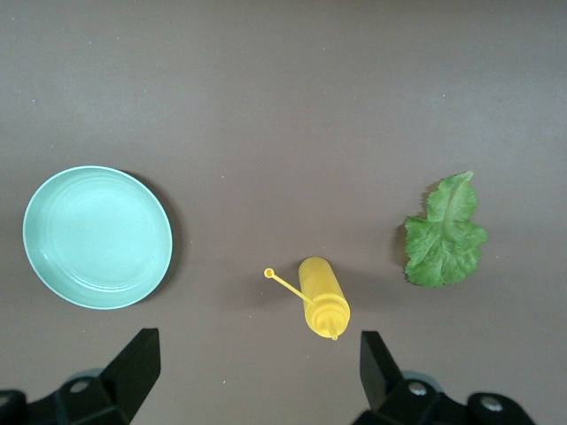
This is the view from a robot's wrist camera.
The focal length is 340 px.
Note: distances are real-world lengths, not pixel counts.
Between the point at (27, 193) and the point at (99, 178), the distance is 11.2 cm.
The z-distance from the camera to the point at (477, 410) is 9.4 cm.
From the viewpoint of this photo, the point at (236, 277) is 49.4 cm away.
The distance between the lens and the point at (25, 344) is 50.9 cm.
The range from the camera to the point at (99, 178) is 45.5 cm.
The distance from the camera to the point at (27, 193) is 47.0 cm.
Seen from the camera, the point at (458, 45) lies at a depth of 44.3 cm.
